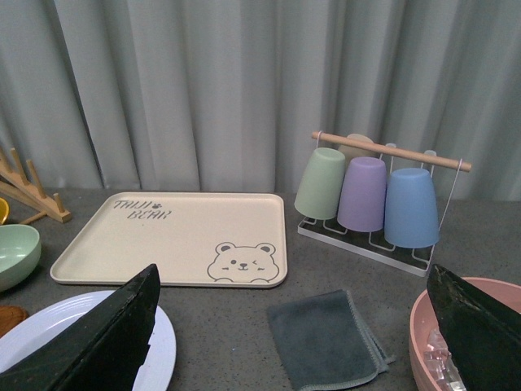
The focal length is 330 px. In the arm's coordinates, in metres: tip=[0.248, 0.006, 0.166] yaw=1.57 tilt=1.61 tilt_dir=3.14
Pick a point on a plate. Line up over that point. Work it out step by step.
Plate: pixel (57, 320)
Going straight down, the gripper lands: below the picture
Offset right in the picture ~ -0.276 m
Offset up in the picture ~ 0.214 m
Picture right, in the arm's axes = (cos(yaw), sin(yaw)) = (cos(1.57), sin(1.57)) = (0.001, 1.000)
Picture up, in the arm's axes = (-sin(yaw), cos(yaw)) = (-1.000, 0.001)
Move = offset right * picture right + offset up * picture up = -0.276 * (0.001, 1.000) + 0.214 * (-1.000, 0.001) = (-0.214, -0.276) m
New position = tip + move = (0.248, 0.006) + (-0.214, -0.276) = (0.034, -0.270) m
Distance to move = sqrt((-0.214)**2 + (-0.276)**2) = 0.349 m
Lined up already (within 0.02 m)? 0.349 >= 0.02, so no
